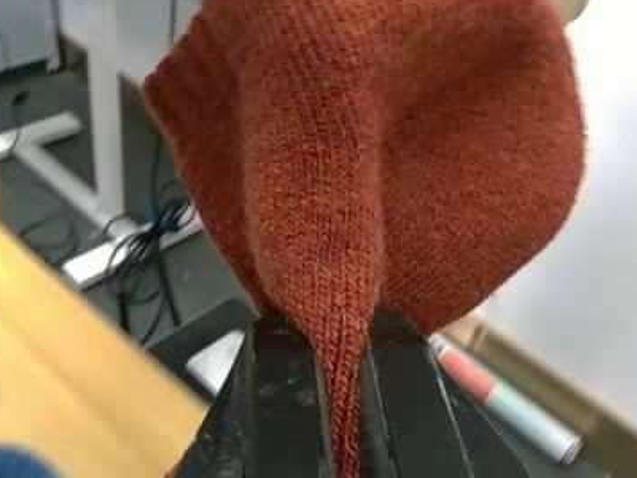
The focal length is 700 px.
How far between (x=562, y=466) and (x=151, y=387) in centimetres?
102.7

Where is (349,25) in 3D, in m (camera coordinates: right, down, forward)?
(0.004, -0.026, 0.085)

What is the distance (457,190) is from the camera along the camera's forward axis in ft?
0.347

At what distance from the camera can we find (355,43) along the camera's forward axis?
8.6cm

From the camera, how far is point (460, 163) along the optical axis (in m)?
0.105

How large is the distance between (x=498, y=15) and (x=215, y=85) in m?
0.039

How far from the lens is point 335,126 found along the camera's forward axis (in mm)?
86

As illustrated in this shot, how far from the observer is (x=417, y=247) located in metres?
0.106

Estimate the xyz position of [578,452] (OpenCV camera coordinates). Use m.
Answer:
(0.424, 0.348, 1.175)

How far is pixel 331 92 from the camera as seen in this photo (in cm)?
8.6

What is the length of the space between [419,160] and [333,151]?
0.073 ft

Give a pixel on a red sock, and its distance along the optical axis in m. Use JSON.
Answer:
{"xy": [405, 88], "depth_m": 0.095}

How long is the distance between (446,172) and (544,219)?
0.017 metres

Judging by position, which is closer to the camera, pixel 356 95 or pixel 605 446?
pixel 356 95

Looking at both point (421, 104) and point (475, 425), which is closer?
point (475, 425)

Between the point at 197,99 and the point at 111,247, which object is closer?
the point at 197,99

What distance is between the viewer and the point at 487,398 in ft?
3.942

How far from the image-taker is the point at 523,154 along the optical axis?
10.6 centimetres
